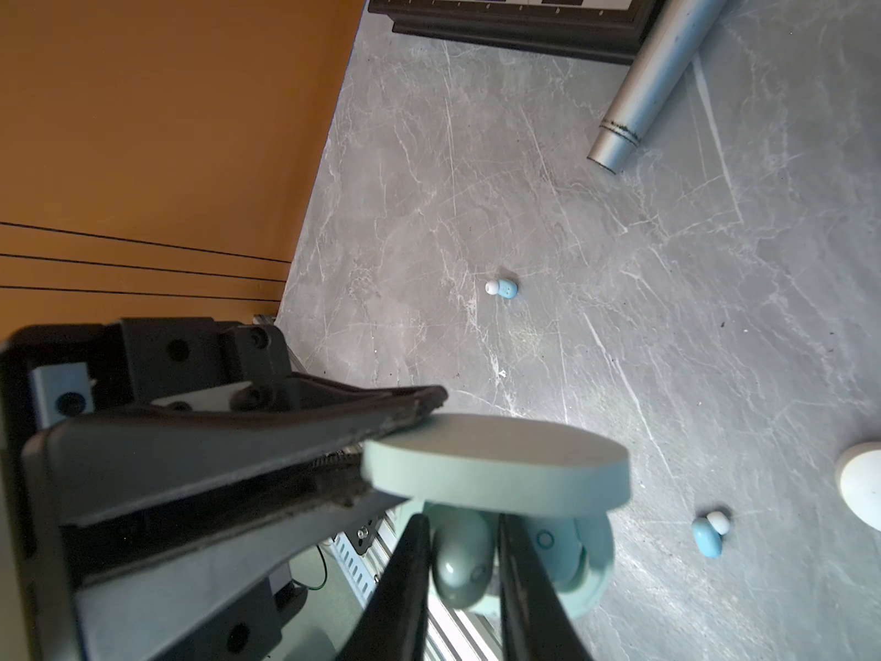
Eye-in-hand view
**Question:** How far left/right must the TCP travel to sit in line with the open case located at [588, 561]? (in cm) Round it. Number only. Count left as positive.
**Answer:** -3

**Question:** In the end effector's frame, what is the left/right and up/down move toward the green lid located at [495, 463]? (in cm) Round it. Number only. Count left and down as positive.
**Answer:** [-1, -4]

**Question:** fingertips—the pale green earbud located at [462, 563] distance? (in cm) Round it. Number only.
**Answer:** 1

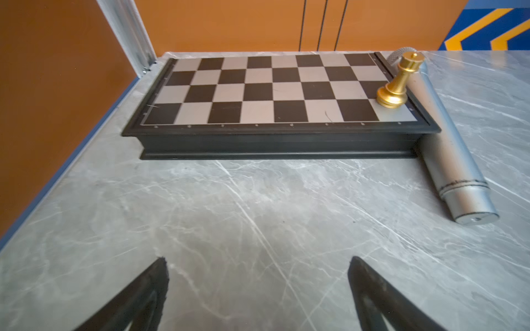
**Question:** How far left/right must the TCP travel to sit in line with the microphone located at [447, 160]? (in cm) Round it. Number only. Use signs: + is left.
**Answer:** -17

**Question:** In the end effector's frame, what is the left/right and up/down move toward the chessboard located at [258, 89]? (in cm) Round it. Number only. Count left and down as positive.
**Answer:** [+0, -6]

